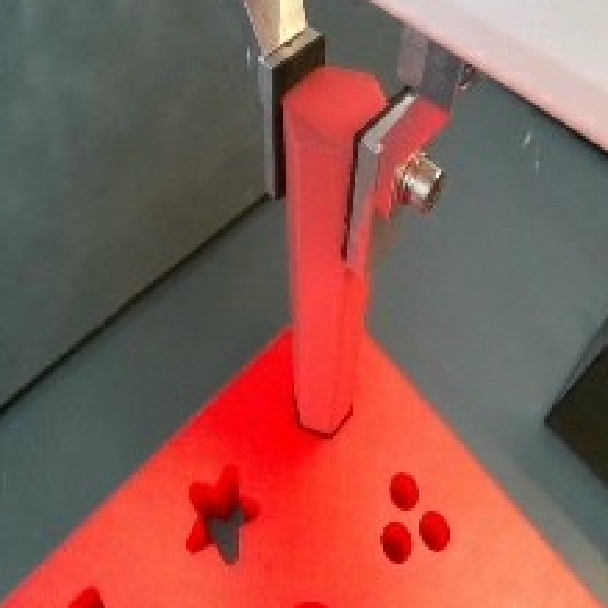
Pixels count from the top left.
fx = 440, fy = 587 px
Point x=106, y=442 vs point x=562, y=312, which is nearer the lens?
Point x=106, y=442.
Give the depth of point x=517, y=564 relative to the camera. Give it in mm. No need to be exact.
209 millimetres.
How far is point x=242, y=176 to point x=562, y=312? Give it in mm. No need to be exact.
267 millimetres.
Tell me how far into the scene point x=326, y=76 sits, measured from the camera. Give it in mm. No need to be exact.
131 millimetres.
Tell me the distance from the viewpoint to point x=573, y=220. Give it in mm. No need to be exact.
378 millimetres.
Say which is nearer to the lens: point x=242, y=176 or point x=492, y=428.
Point x=492, y=428.
